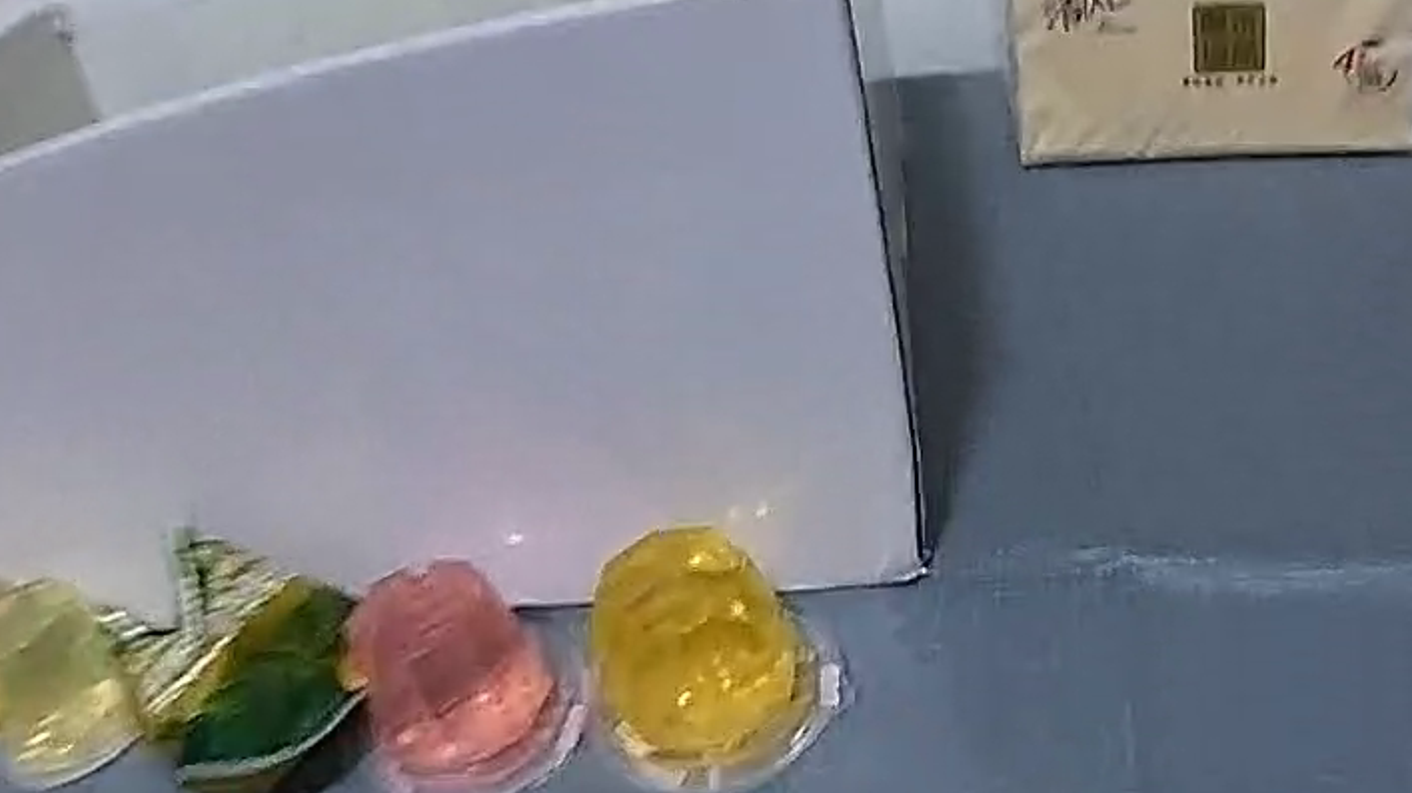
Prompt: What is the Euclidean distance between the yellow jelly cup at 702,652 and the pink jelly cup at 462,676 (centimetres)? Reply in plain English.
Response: The yellow jelly cup at 702,652 and the pink jelly cup at 462,676 sit about 4.3 centimetres from each other.

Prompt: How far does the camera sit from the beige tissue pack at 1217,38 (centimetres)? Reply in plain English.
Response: Looking through the camera, the beige tissue pack at 1217,38 is about 31.7 centimetres away.

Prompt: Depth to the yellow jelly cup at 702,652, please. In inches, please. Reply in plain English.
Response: The yellow jelly cup at 702,652 lies at roughly 8.1 inches from the camera.

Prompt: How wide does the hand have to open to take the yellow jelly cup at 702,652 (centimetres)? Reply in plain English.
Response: The yellow jelly cup at 702,652 is roughly 3.7 centimetres across.

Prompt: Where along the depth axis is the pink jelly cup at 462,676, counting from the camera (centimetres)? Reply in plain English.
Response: The distance from the camera to the pink jelly cup at 462,676 is 21.3 centimetres.

